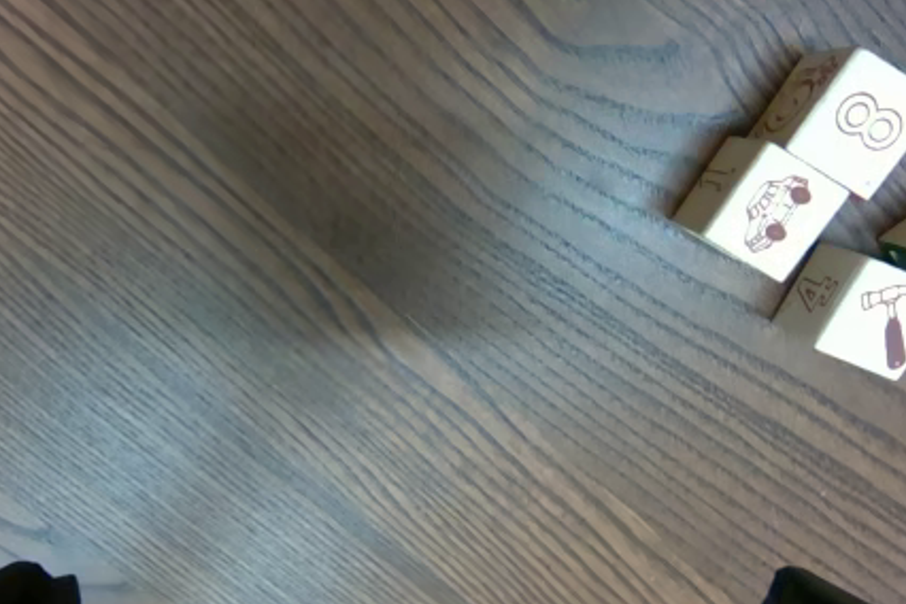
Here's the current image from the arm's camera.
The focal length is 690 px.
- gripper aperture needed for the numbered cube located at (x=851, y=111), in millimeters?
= 38
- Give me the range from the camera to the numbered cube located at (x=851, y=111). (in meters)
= 0.185
